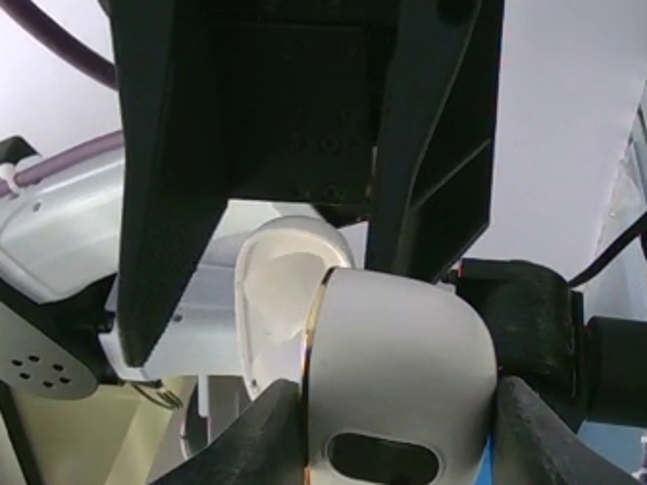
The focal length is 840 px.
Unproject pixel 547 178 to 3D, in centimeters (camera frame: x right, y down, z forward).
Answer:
(20.9, -6.0, 76.1)

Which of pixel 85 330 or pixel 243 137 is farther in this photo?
pixel 85 330

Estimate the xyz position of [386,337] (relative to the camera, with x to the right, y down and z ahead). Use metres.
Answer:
(0.010, 0.015, 0.128)

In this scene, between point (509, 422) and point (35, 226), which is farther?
point (35, 226)

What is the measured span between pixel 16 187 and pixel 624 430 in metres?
0.415

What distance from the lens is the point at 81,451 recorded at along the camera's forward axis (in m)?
4.089

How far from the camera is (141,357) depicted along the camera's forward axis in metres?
0.178

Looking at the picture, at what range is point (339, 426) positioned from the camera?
0.128 metres

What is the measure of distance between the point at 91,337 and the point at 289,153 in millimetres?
290

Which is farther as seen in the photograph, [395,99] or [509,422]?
[395,99]

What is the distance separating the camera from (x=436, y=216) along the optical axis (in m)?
0.211

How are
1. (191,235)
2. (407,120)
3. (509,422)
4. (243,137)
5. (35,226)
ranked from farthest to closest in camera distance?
1. (35,226)
2. (243,137)
3. (191,235)
4. (407,120)
5. (509,422)

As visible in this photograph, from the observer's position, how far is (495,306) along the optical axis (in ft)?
1.464

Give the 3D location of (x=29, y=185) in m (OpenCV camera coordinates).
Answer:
(-0.144, -0.027, 0.429)

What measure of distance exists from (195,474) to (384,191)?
0.087 metres

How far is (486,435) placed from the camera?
0.427 feet

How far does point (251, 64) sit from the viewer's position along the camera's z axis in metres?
0.210

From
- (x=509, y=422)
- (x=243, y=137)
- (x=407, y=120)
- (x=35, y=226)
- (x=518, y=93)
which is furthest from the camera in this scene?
(x=518, y=93)

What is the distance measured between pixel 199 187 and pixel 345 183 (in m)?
0.041

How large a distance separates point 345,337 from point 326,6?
10.2 cm

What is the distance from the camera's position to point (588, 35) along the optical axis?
666 mm

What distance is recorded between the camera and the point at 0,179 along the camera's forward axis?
0.447m

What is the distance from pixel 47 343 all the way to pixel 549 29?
452 millimetres
